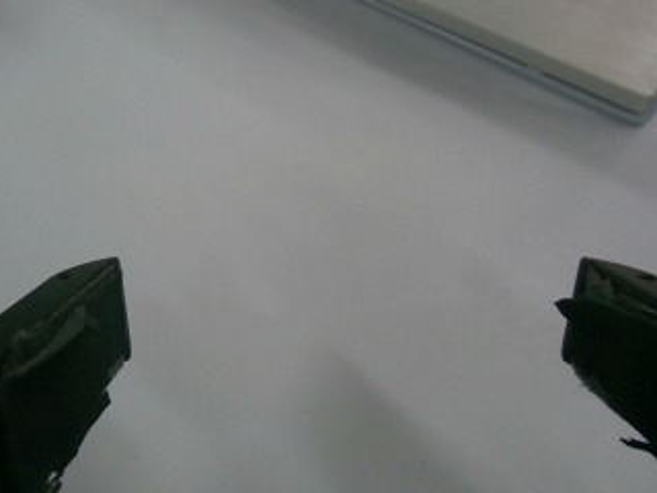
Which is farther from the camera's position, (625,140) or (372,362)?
(625,140)

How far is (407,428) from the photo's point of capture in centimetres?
14.5

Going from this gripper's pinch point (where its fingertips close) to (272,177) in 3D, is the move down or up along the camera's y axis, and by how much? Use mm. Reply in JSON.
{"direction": "up", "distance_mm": 38}

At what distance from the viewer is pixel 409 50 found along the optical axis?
0.867 feet

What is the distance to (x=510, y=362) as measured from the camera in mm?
159

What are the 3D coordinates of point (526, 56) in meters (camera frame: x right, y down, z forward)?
(0.107, -0.103, 0.245)

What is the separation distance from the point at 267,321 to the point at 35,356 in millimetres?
107

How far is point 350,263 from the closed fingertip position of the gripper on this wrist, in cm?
6.8

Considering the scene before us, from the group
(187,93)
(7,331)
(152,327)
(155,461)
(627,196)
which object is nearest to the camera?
(7,331)

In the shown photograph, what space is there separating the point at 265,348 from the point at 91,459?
65 millimetres

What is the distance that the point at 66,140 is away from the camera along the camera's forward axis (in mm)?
213

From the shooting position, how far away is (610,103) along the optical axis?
0.232 m

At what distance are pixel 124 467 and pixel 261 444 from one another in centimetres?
4.3

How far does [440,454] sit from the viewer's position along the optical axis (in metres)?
0.141

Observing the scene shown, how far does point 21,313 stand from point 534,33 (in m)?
0.278

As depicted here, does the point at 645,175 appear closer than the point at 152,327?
No

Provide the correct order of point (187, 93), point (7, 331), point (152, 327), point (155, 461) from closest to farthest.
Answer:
point (7, 331)
point (155, 461)
point (152, 327)
point (187, 93)

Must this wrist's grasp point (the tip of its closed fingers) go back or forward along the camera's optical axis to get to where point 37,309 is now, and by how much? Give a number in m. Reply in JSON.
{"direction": "back", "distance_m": 0.047}

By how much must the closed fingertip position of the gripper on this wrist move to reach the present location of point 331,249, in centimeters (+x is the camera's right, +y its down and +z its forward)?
(-0.2, -0.5, 7.1)

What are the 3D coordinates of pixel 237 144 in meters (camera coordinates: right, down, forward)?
(-0.045, -0.050, 0.216)

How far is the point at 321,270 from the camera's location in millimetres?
178

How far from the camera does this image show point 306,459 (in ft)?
0.456

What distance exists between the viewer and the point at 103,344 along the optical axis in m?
0.075

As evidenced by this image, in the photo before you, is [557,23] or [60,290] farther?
[557,23]

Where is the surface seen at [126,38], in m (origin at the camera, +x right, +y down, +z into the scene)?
(-0.124, -0.128, 0.265)

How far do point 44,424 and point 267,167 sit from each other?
0.161 metres

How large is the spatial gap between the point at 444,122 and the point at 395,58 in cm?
5.8
